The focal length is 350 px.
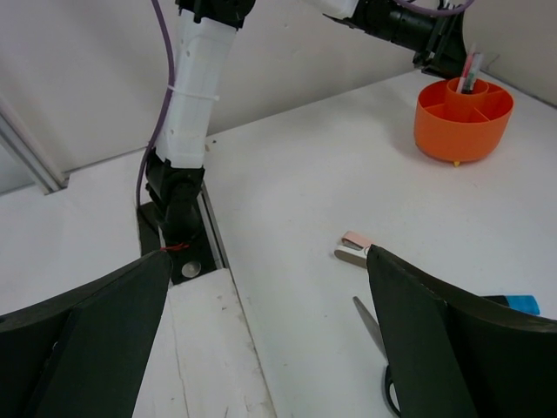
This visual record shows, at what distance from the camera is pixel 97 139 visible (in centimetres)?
75.0

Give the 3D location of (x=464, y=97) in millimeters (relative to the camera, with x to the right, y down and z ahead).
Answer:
(295, -182, 545)

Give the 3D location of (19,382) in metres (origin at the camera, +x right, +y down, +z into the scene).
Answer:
(-0.049, 0.032, 0.064)

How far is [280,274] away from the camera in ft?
1.653

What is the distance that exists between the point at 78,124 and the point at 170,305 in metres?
0.469

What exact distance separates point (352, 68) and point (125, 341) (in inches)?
33.54

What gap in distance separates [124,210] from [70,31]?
330 millimetres

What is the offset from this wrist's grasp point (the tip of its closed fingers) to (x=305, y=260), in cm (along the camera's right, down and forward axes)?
(4.4, 5.4, 36.5)

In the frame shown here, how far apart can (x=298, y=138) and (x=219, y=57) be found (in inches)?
12.88

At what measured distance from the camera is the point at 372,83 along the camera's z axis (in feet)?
2.879

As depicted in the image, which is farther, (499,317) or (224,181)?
(224,181)

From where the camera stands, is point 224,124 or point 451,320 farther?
point 224,124

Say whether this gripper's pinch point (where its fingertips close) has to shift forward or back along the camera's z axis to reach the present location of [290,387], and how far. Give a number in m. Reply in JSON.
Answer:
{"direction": "forward", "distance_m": 0.247}

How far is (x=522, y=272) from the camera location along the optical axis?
1.476 ft

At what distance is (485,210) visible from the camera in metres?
0.529

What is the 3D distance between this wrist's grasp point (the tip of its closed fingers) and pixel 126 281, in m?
0.060

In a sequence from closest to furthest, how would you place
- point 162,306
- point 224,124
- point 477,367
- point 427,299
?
point 477,367 < point 427,299 < point 162,306 < point 224,124

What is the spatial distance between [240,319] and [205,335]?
0.050 meters

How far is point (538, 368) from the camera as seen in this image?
0.171 feet

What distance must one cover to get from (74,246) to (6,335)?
0.631m

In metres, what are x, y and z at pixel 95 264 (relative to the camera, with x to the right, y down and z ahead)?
(-0.309, 0.088, 0.570)

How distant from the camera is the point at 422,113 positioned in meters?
0.579

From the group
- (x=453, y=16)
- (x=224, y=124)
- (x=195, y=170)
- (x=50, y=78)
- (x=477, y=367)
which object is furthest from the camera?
(x=224, y=124)

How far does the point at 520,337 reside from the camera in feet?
0.178

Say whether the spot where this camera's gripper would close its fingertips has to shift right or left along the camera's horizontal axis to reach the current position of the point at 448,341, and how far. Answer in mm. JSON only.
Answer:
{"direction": "right", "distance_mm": 43}

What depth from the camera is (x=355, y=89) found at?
34.24 inches

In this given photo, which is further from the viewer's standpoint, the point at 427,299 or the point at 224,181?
the point at 224,181
